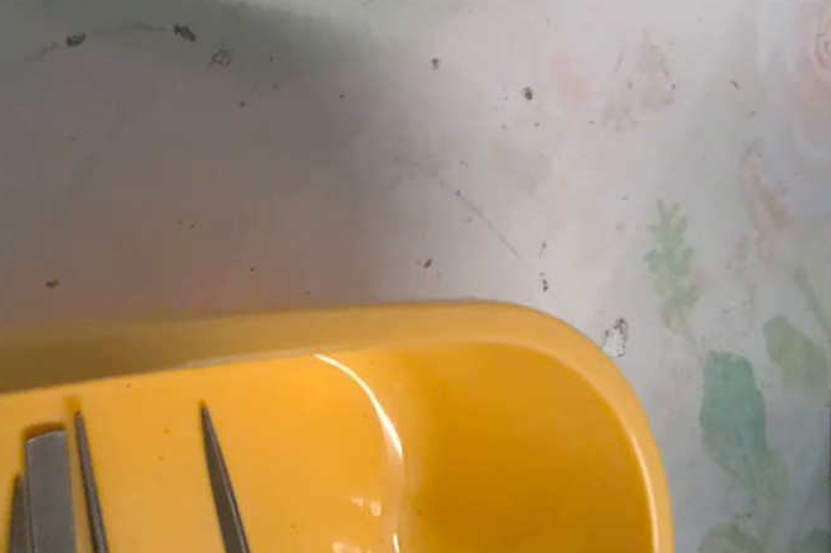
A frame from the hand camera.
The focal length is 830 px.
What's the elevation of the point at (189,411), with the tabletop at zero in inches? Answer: 0.0 inches
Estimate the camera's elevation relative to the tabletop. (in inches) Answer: 6.3 inches
